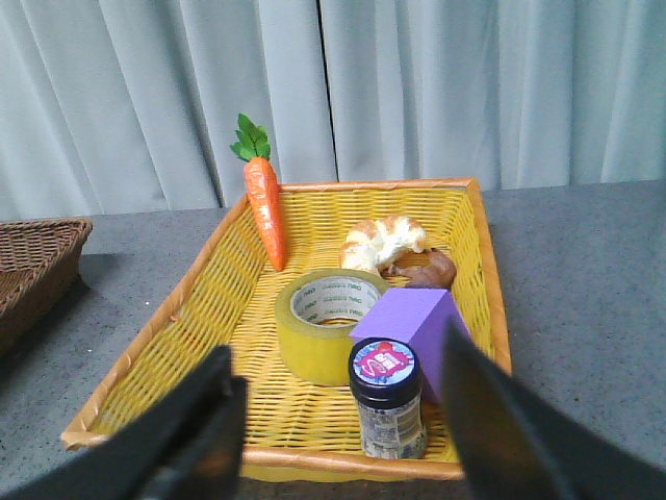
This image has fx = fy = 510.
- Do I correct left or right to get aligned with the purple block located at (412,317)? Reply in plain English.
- The purple block located at (412,317) is positioned to the gripper's right.
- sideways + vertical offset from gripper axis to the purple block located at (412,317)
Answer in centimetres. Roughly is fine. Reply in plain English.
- The in-plane displacement from the gripper axis to the purple block located at (412,317) amounts to 6 cm right and 12 cm down.
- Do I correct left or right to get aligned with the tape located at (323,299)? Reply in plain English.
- The tape located at (323,299) is positioned to the gripper's left.
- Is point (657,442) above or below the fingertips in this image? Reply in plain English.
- Point (657,442) appears below the fingertips in the image.
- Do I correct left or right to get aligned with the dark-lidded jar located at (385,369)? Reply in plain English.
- The dark-lidded jar located at (385,369) is positioned to the gripper's right.
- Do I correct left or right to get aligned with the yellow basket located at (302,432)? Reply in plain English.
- The yellow basket located at (302,432) is positioned to the gripper's left.
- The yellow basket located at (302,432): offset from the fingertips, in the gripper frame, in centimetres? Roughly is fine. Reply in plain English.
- The TCP reaches the yellow basket located at (302,432) after a tool-frame translation of 3 cm left, 21 cm down and 22 cm forward.
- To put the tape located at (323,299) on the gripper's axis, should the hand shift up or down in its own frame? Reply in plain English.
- In the gripper frame, pointing straight at the tape located at (323,299) requires the gripper to move down.
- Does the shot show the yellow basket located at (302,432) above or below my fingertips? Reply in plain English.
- The yellow basket located at (302,432) appears below the fingertips in the shot.
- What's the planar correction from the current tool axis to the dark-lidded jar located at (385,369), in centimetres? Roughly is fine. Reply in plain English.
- The sideways and vertical offset from the gripper's axis to the dark-lidded jar located at (385,369) is 3 cm right and 12 cm down.
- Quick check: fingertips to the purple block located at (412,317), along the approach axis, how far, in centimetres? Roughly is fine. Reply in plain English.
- In the gripper's forward direction, the gap from the tips to the purple block located at (412,317) measures 24 cm.
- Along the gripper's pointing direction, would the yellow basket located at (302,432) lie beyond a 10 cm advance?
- Yes
